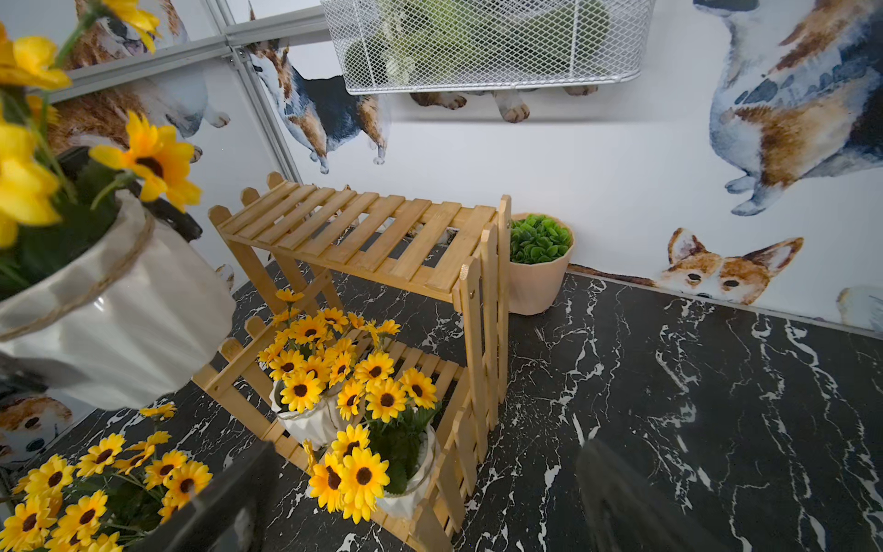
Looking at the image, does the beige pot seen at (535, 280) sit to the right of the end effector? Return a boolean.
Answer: True
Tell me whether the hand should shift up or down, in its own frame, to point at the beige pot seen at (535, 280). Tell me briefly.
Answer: Shift down.
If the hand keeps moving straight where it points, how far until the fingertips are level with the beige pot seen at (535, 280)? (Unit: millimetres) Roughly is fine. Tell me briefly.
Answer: It's 353mm.
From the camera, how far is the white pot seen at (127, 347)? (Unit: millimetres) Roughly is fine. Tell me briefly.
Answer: Roughly 151mm from the viewpoint.
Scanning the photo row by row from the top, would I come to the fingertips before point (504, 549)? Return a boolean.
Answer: True.
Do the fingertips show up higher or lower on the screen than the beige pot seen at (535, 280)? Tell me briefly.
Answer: In the camera image, the fingertips appear lower than the beige pot seen at (535, 280).
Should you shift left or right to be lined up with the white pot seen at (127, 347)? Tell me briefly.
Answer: Easy: left.
